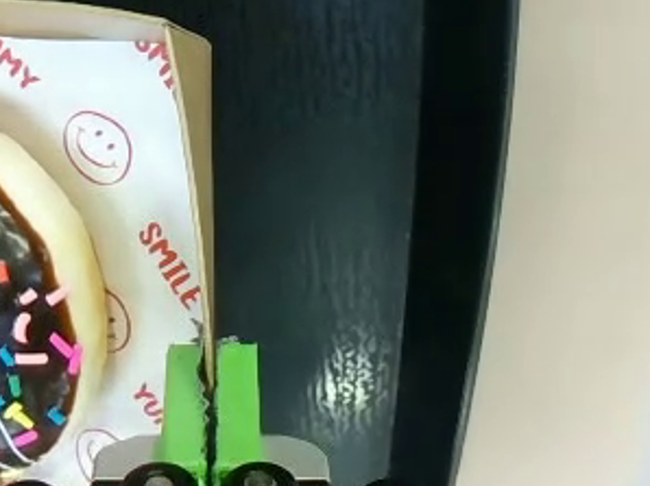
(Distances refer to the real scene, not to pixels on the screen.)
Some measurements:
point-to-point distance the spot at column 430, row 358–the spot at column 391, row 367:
0.018 m.
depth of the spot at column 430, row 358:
0.245 m.
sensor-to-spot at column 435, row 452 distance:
0.255 m.
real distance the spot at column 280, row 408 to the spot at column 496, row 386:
0.075 m.
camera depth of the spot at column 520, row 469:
0.291 m.
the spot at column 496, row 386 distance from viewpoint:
0.270 m.
